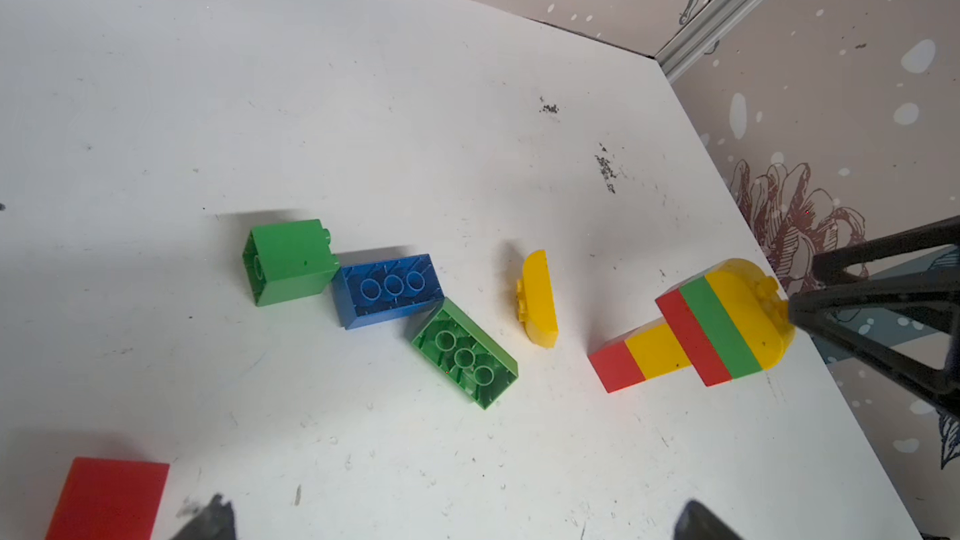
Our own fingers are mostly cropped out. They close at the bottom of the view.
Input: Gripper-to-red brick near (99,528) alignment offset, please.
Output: Left by 0.126 m, down by 0.063 m
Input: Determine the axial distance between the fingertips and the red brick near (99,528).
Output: 0.043 m
